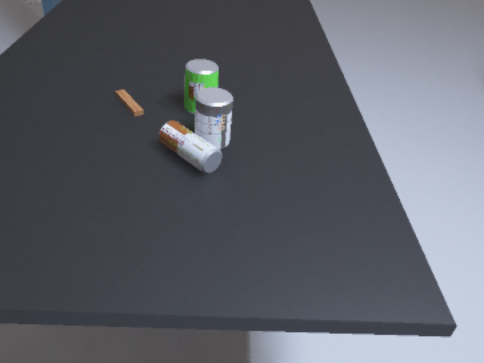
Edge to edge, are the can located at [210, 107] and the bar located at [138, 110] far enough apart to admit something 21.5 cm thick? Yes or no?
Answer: No.
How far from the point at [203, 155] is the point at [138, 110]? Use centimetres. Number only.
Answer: 25.9
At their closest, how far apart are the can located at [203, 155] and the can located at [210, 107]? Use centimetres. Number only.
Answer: 0.9
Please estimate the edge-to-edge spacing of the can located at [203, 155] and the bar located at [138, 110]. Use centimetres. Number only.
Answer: 12.2
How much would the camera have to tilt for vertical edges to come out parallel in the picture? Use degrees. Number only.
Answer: 39
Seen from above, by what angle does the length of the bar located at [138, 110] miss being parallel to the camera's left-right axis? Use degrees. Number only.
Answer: 55
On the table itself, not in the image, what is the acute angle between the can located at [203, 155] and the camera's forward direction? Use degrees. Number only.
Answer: 50
